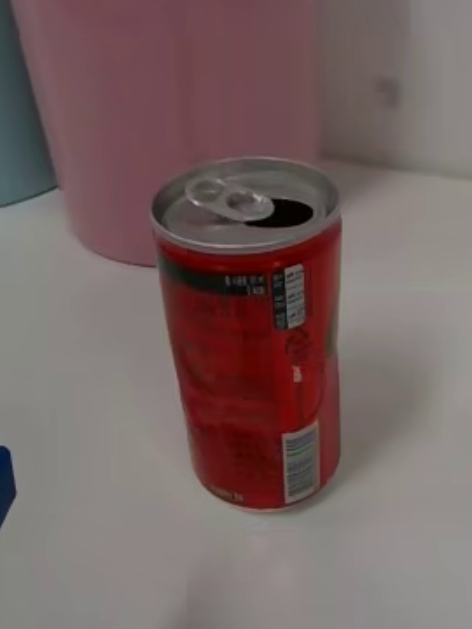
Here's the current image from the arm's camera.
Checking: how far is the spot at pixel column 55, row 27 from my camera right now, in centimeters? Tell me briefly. That's 29.7 centimeters.
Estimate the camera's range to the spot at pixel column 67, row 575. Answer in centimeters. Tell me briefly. 21.6 centimeters or so.
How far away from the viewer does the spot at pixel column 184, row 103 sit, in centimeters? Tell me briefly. Approximately 30.8 centimeters.
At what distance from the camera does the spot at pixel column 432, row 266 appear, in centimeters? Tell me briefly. Close to 33.8 centimeters.
